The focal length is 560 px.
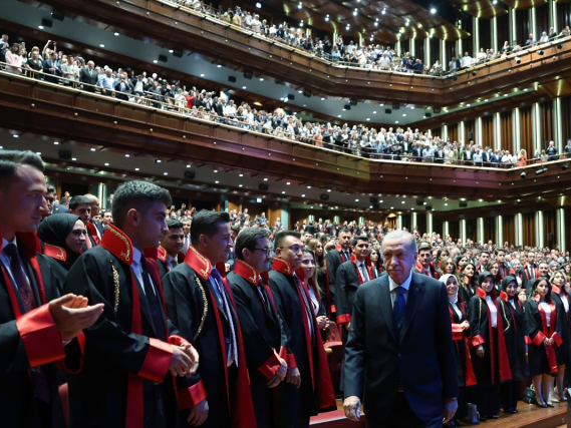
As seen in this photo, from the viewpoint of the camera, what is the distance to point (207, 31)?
42.6 feet

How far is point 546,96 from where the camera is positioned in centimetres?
1664

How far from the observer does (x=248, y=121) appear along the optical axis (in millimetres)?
12387

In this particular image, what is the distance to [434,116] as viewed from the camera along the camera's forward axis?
61.5ft

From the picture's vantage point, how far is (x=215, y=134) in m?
11.7

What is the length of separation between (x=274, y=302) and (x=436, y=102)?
15767mm

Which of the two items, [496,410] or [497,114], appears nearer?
[496,410]

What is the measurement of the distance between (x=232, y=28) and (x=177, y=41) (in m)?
1.51

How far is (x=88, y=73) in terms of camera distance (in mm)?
9919

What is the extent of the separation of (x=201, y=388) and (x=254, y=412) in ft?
1.75

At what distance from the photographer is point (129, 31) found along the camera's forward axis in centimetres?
1198

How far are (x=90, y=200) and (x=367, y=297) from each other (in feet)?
6.22

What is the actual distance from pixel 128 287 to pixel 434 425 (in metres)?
1.29

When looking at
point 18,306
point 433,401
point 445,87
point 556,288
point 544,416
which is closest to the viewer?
point 18,306

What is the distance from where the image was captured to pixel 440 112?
60.1 feet

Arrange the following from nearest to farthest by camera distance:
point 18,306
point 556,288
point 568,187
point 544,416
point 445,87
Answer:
point 18,306
point 544,416
point 556,288
point 568,187
point 445,87

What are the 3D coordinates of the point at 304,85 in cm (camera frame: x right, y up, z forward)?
(53, 355, 1535)

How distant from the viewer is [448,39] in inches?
774

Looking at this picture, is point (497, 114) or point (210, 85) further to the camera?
point (497, 114)

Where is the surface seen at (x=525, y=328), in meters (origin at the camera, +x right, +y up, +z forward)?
(2.36, -1.13, 5.42)

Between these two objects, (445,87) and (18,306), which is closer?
(18,306)

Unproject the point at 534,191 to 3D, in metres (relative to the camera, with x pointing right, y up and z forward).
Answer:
(6.93, 0.61, 15.33)

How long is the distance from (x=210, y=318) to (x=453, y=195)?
1475 centimetres
